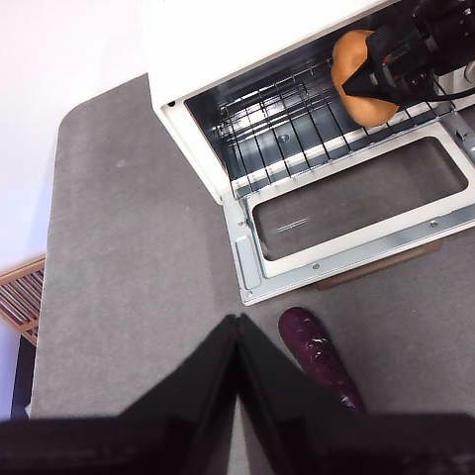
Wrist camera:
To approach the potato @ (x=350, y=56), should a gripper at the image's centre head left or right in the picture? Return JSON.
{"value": "right"}
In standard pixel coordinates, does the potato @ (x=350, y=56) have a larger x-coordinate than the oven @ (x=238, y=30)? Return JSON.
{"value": "yes"}
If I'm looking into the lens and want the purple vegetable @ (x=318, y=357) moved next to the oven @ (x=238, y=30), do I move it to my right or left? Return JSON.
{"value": "right"}
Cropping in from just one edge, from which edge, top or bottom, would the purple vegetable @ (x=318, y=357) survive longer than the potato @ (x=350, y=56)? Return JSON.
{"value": "top"}
